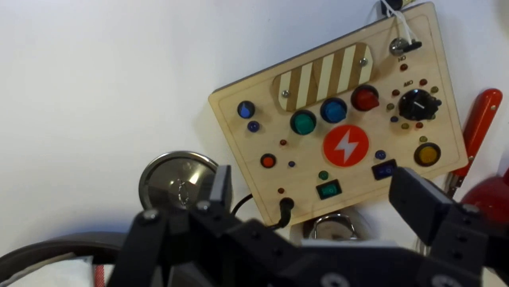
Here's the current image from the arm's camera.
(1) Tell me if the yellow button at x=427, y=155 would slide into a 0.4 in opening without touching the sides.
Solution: no
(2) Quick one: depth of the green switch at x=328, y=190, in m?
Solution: approx. 0.263 m
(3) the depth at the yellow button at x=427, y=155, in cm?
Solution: approx. 24.8 cm
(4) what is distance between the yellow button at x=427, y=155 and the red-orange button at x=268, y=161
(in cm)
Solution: approx. 13.5 cm
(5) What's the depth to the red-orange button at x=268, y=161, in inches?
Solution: approx. 10.2 in
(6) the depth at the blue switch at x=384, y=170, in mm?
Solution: approx. 254 mm
